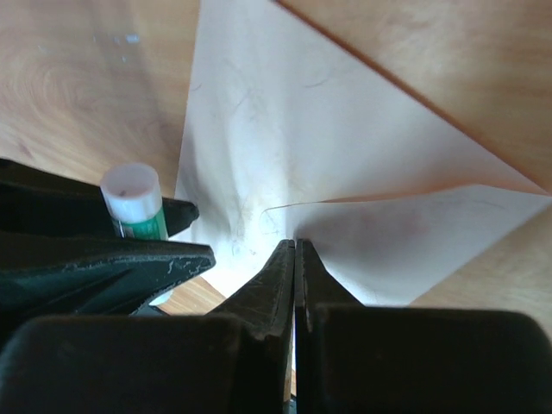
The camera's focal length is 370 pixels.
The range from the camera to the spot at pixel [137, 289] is 15.4 cm.
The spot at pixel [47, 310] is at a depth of 13.6 cm.
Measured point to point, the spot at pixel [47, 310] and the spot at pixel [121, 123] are 9.2 cm apart.
